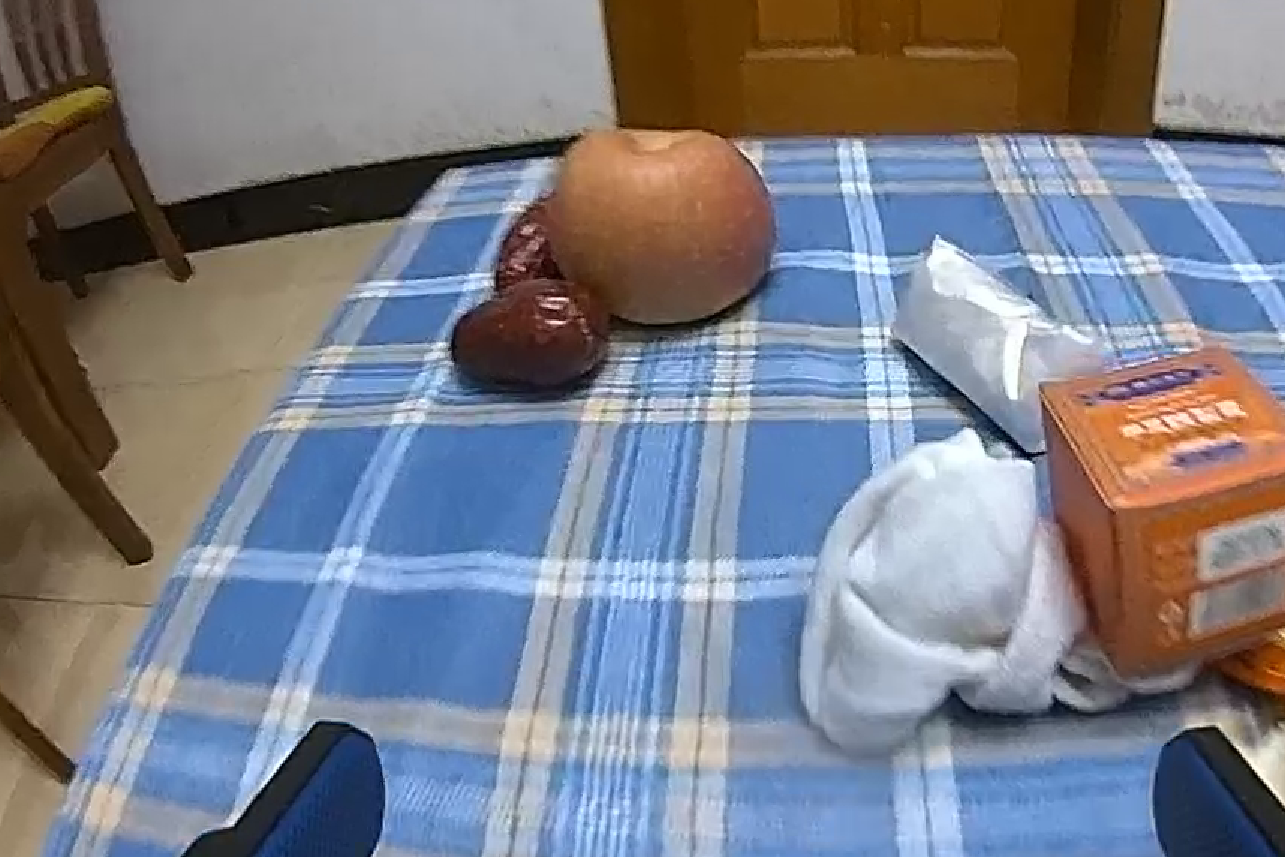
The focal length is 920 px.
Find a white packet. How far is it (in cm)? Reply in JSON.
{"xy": [974, 331], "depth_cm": 25.4}
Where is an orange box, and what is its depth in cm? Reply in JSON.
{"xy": [1182, 519], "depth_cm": 14.8}
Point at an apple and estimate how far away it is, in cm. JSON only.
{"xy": [658, 223], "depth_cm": 27.4}
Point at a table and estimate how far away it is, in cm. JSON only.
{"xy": [518, 615], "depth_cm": 21.8}
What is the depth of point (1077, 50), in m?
1.593
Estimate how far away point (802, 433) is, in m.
0.261
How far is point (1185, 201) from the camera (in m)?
0.361
